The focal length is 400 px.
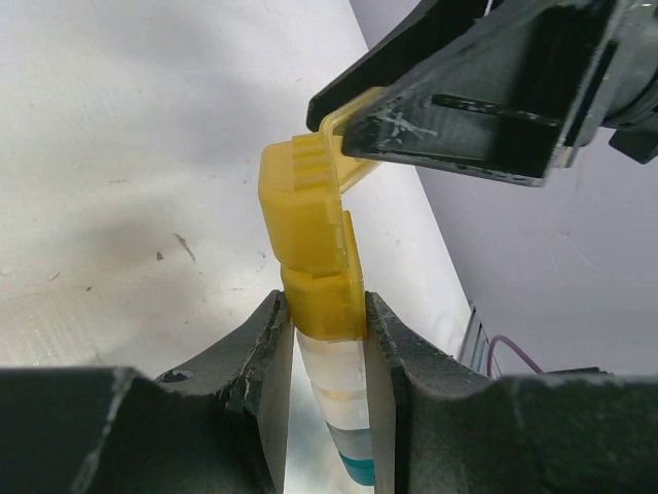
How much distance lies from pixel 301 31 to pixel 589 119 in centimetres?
32.7

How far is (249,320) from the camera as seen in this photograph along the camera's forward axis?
10.9 cm

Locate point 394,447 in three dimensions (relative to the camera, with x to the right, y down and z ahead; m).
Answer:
(0.011, 0.032, 0.065)

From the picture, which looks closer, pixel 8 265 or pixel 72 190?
pixel 8 265

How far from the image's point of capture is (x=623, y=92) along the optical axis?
0.553 ft

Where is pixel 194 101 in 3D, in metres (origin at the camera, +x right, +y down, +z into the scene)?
(-0.078, -0.087, 0.232)

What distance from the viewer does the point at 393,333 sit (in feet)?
0.33

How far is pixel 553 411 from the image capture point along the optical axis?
3.1 cm

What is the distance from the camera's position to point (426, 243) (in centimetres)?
53.4

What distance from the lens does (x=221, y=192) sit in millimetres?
227

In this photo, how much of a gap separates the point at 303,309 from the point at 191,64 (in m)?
0.19

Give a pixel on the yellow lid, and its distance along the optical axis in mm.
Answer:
(300, 201), 98 mm

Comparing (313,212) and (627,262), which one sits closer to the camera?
(313,212)

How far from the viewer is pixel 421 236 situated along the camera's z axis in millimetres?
522

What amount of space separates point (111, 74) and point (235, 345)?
164 millimetres

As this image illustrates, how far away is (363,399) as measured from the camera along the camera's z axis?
14.8 cm

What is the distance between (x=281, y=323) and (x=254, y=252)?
0.13 metres

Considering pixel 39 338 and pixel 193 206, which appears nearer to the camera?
pixel 39 338
